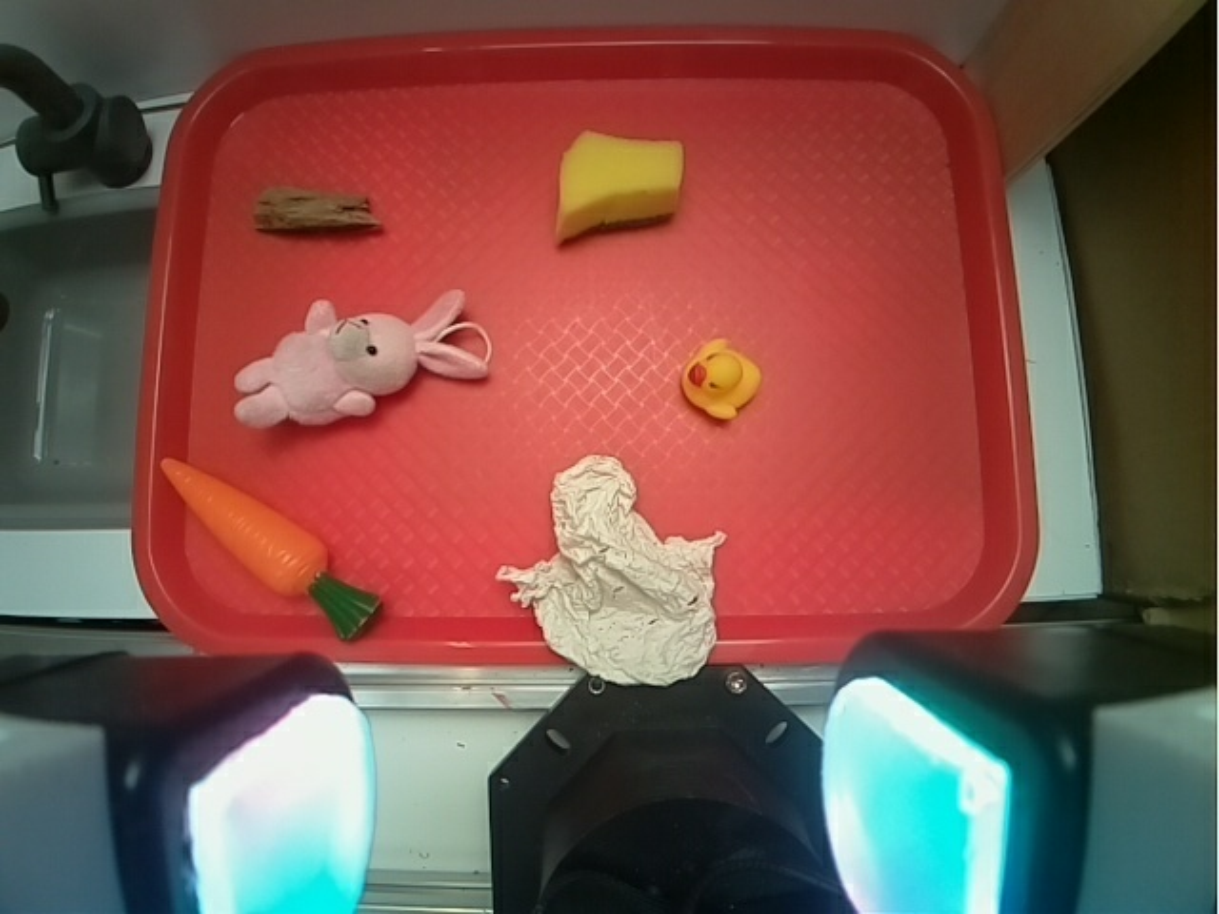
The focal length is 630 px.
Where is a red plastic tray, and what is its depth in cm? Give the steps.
Location: (972, 343)
Edges: (146, 350), (1022, 344)
Span in pixels = sqrt((1022 - 146)^2 + (350 - 344)^2) = 876 px
Physical span ≈ 43.3 cm
Distance from the camera = focal length * physical span / span in pixels = 630 * 43.3 / 876 = 31.1 cm
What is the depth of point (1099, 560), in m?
0.297
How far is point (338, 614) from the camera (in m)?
0.287
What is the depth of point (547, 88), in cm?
32.4
